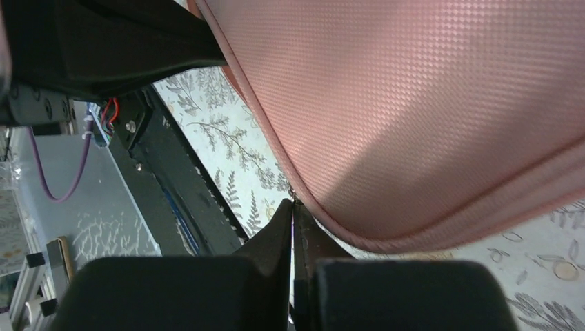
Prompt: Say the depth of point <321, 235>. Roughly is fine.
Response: Around 10 centimetres

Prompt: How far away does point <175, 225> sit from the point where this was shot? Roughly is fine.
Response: Around 33 centimetres

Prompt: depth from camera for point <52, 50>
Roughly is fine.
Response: Around 7 centimetres

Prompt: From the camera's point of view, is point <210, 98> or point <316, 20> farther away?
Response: Point <210, 98>

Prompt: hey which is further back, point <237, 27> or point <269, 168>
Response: Point <269, 168>

